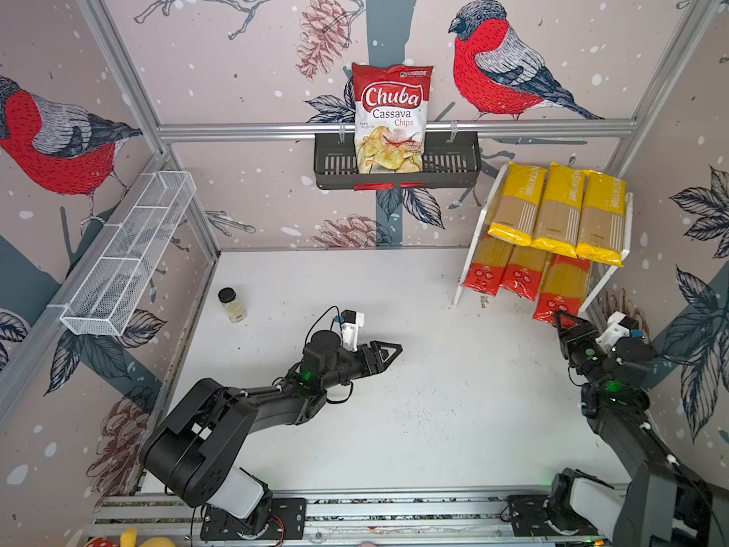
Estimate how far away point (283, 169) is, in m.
1.067
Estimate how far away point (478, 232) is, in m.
0.859
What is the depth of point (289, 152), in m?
1.028
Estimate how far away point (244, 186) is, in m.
1.096
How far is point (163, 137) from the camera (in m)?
0.942
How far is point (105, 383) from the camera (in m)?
0.791
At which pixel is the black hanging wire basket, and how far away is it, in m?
(449, 157), 0.962 m
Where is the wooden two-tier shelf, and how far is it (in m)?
(476, 239), 0.876 m
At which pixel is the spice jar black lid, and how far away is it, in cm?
(231, 305), 99.9 cm
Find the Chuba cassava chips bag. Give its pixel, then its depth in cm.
(390, 129), 87.9 cm
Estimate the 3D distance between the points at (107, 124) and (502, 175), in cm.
89.0
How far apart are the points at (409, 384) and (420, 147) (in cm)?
57.6
